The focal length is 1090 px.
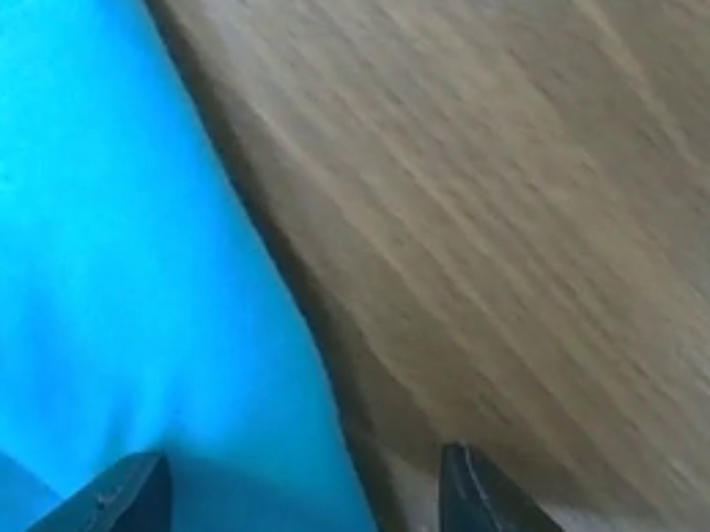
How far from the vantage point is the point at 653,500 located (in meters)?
0.150

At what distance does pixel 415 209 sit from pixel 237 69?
0.099 feet

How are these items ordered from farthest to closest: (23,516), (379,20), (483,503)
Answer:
(23,516), (379,20), (483,503)

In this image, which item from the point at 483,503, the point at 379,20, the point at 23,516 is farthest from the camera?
the point at 23,516

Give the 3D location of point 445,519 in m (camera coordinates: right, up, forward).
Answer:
(0.012, -0.035, 0.146)

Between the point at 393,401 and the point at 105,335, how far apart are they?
4.1 centimetres

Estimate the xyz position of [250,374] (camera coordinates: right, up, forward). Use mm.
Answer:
(-14, -15, 148)

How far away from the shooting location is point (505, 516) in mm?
114

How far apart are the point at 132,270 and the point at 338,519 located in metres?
0.045

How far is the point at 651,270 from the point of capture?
0.141 m

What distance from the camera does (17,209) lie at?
0.484 feet

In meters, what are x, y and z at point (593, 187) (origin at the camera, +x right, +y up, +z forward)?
(0.030, 0.010, 0.140)

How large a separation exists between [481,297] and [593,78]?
0.032 metres

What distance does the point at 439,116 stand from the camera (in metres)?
0.142

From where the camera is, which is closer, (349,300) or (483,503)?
(483,503)

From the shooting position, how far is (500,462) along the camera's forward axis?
0.153 metres

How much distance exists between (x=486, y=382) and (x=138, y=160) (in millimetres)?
56

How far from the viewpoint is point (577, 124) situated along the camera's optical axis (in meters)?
0.138

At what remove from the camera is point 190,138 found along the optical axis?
5.64 inches

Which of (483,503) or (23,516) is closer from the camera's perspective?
(483,503)

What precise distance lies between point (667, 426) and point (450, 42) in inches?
2.31

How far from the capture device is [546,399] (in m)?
0.149

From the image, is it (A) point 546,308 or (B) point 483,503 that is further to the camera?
(A) point 546,308
